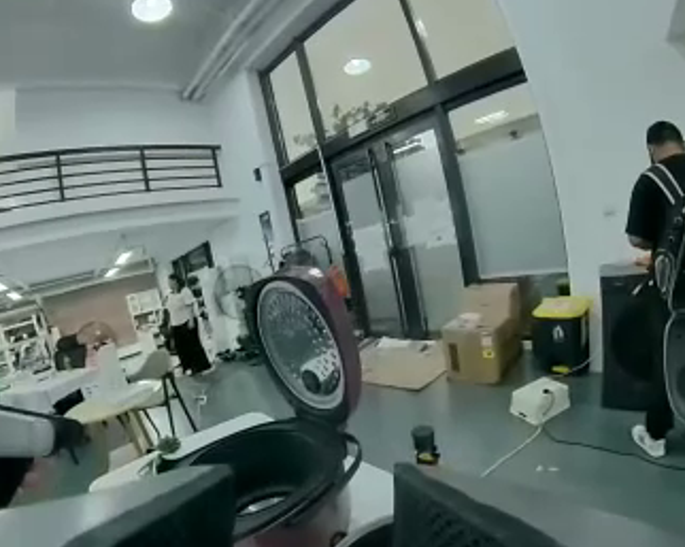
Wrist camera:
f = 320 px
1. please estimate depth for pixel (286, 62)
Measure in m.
Around 4.3m.
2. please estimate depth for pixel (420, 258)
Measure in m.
Around 3.6m.
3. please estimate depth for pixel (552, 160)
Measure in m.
Around 2.3m.
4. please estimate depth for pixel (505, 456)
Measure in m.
Around 1.5m.
